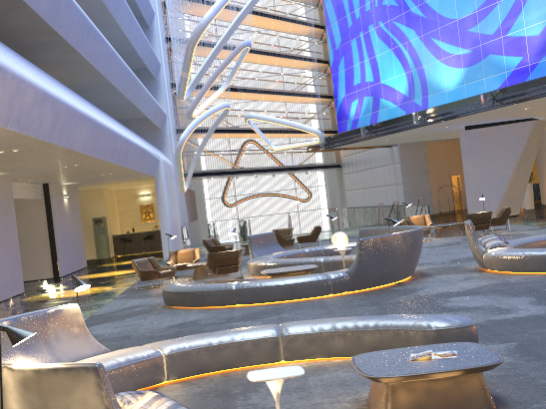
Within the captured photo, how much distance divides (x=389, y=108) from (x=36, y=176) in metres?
19.5

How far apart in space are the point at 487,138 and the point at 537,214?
153 inches

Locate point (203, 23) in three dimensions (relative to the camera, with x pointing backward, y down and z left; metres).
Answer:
(-28.64, -5.87, 2.27)

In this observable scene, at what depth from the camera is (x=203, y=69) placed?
33.9 meters

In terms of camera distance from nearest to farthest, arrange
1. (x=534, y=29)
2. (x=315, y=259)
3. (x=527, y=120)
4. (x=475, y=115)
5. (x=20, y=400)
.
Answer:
(x=20, y=400) → (x=315, y=259) → (x=534, y=29) → (x=475, y=115) → (x=527, y=120)

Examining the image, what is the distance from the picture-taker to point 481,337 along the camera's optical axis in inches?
407

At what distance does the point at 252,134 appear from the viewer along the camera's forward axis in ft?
186

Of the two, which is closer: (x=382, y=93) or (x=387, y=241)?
(x=387, y=241)

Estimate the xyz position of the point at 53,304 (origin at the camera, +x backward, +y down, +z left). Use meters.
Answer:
(-21.01, 2.41, 5.27)

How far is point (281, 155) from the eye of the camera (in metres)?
58.9

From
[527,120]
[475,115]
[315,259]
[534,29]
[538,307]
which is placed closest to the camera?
[538,307]

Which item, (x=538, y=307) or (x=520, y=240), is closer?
(x=538, y=307)

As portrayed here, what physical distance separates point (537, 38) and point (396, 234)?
16654 mm

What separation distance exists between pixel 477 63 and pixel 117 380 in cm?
2777

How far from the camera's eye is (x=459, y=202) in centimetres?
5121

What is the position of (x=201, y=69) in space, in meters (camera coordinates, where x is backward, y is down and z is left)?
(-33.87, -5.19, 2.76)

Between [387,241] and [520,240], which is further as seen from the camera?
[520,240]

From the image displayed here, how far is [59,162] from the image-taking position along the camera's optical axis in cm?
2206

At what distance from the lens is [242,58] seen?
117 feet

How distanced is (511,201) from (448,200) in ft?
43.0

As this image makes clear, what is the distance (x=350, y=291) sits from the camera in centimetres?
1623

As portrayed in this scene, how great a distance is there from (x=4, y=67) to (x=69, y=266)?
2142cm

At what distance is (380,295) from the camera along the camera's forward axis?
15440 mm
